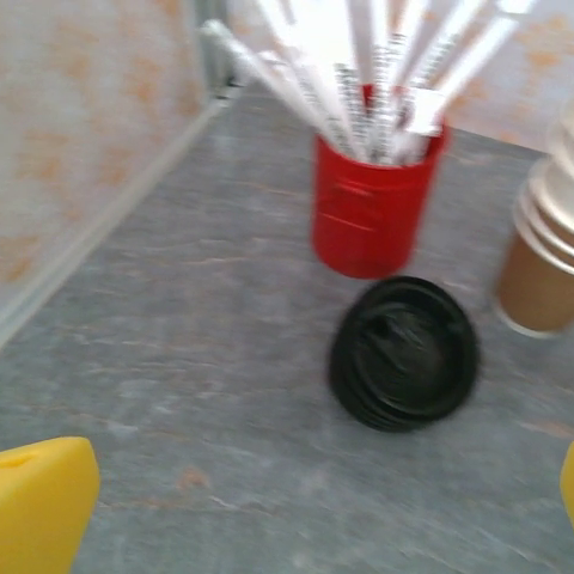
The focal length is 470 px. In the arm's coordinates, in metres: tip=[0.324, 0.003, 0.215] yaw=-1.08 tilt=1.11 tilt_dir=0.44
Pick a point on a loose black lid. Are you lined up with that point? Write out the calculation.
Loose black lid: at (403, 349)
Spot straight below the gripper: below the image
Offset right in the image ≈ 0.060 m
Offset up in the image ≈ 0.120 m
Image right, in the arm's axes = (cos(yaw), sin(yaw)) = (cos(-1.08), sin(-1.08)) = (0.471, -0.882)
Image up, in the arm's axes = (-sin(yaw), cos(yaw)) = (0.882, 0.471)
Move = offset right × image right + offset up × image up = 0.060 × (0.471, -0.882) + 0.120 × (0.882, 0.471) = (0.134, 0.004) m
New position = tip + move = (0.324, 0.003) + (0.134, 0.004) = (0.458, 0.007) m
Length of the move = √(0.134² + 0.004²) = 0.134 m
Lined up (within 0.02 m)? 0.134 ≥ 0.02, so no
